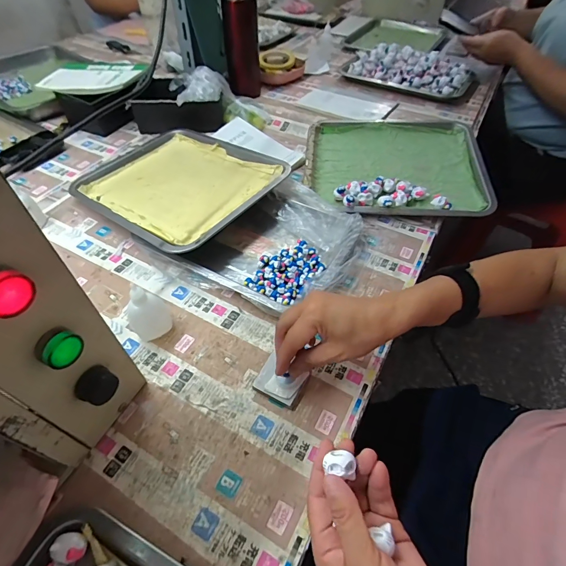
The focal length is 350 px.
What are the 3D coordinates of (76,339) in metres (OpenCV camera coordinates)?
(-0.155, 0.043, 0.259)

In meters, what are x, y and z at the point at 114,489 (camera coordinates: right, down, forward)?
(-0.157, 0.192, 0.322)

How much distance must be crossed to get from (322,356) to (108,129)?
0.67m

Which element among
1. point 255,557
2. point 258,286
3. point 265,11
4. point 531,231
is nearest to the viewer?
point 255,557

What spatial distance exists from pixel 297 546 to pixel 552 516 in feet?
0.69

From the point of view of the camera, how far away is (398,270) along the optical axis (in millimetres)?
498

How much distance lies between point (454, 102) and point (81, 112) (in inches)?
30.25

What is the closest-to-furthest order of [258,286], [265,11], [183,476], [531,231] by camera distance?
[183,476], [258,286], [265,11], [531,231]

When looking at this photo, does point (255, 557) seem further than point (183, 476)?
No

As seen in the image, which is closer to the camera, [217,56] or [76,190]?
[76,190]

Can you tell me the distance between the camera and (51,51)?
35.62 inches

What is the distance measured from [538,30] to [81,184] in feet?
3.38

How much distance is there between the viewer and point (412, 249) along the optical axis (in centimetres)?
51.8

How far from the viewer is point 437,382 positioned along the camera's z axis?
3.567 ft

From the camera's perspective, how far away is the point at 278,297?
17.79 inches

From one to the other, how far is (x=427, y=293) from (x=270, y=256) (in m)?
0.23

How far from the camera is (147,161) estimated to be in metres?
0.64

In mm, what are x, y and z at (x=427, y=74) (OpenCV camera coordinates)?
(305, -441, 730)

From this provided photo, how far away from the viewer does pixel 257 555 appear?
0.954 ft

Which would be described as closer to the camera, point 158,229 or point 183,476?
point 183,476

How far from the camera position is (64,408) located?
292 mm

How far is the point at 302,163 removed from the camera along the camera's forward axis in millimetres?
646

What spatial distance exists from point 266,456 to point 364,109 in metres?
0.67
